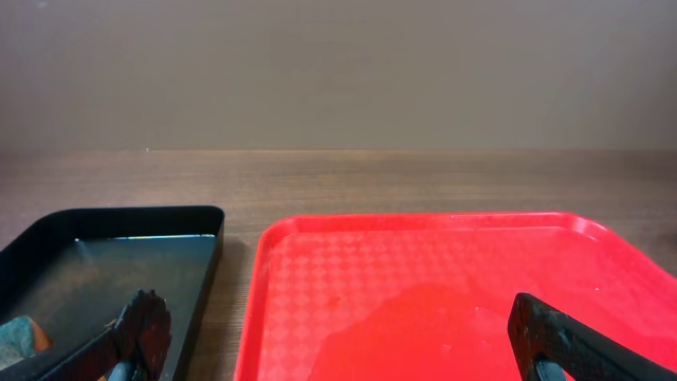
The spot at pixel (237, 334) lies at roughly 28.0 cm from the camera.
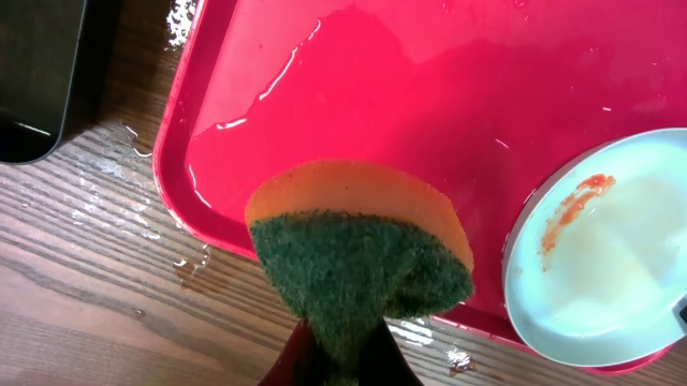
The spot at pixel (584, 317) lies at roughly 27.6 cm from the camera.
